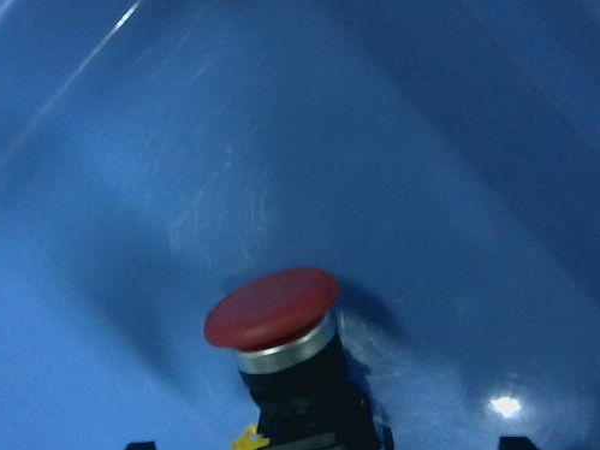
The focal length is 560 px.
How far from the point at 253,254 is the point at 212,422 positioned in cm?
6.2

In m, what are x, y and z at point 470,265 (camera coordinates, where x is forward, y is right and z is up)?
(0.167, 0.050, -0.012)

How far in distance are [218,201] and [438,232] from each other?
65mm

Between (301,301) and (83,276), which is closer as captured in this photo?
(301,301)

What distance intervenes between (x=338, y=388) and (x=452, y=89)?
3.48 inches

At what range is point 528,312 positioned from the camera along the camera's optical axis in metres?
0.170

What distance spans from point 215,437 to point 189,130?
10.2 cm

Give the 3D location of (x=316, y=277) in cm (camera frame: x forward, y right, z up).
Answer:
(16.3, 0.5, -1.5)

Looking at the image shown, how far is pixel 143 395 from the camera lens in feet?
0.603

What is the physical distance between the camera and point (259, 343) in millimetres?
151

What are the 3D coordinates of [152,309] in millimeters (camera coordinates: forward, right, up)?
(176, -47, -27)

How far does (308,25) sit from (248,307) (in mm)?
78

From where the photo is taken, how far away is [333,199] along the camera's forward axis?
0.165 metres

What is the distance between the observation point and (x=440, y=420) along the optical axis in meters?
0.182

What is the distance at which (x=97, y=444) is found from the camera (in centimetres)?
18.9

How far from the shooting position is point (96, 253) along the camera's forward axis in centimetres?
17.1

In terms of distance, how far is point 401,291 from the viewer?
0.171 meters

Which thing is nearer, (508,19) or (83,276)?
(508,19)

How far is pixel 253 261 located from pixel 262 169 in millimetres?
28

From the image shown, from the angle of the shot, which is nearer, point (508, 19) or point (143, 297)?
point (508, 19)

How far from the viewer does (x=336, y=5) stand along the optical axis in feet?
0.498
